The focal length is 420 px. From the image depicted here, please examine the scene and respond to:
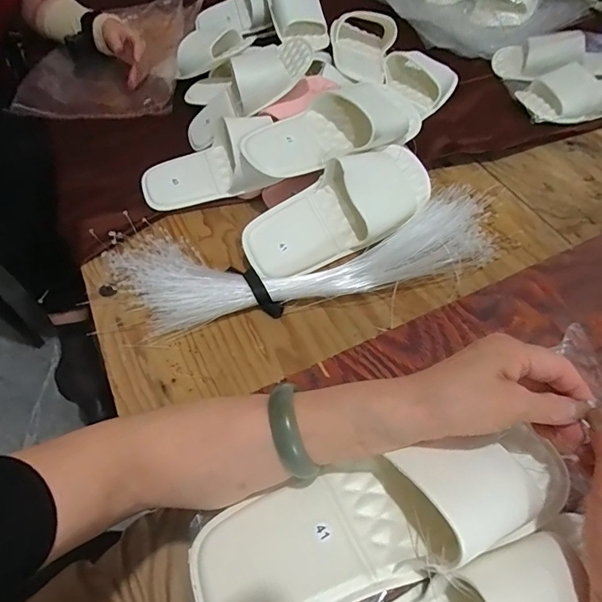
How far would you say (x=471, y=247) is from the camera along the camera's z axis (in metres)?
0.523

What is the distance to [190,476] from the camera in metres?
0.291

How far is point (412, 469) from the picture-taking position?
0.281 meters

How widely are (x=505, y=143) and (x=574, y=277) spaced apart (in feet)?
1.002

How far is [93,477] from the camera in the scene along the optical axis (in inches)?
10.73

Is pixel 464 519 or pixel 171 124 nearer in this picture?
pixel 464 519

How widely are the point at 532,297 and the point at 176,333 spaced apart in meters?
0.377

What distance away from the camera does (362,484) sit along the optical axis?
31.5 cm

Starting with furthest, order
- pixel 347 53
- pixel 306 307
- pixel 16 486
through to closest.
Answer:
pixel 347 53 → pixel 306 307 → pixel 16 486

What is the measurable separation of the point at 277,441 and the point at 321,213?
1.030 feet

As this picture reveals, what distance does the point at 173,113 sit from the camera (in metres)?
0.704

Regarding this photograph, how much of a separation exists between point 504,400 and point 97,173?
61.3 centimetres

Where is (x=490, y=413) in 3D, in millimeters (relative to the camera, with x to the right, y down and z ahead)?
(117, 70, 260)

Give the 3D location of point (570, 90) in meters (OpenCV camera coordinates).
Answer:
(0.449, -0.350, 0.703)

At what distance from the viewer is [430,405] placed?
265 mm

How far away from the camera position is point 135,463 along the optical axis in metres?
0.285

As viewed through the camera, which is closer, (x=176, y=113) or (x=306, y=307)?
(x=306, y=307)

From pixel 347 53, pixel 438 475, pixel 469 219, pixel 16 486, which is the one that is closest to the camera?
pixel 16 486

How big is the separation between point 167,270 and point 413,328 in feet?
0.923

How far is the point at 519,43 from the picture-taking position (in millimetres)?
828

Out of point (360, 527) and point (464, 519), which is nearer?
point (464, 519)

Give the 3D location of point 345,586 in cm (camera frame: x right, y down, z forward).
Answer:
(2.8, 18.0, 26.7)

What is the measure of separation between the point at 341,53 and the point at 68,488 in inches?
30.51
